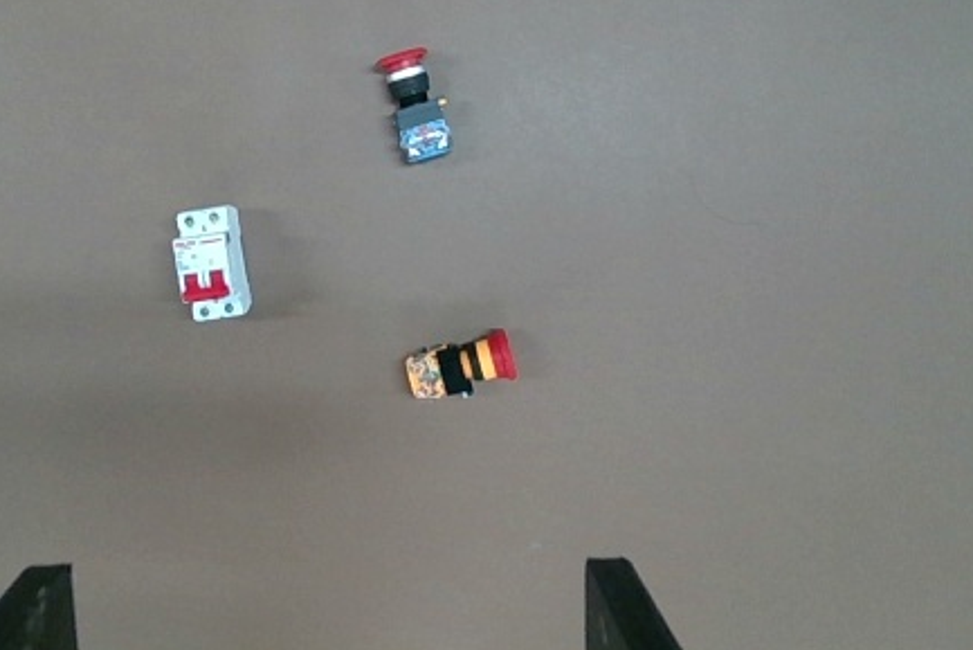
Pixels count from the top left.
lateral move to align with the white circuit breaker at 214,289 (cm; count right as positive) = -10.1
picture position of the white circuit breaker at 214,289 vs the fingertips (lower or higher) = higher
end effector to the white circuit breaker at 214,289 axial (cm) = 42.5
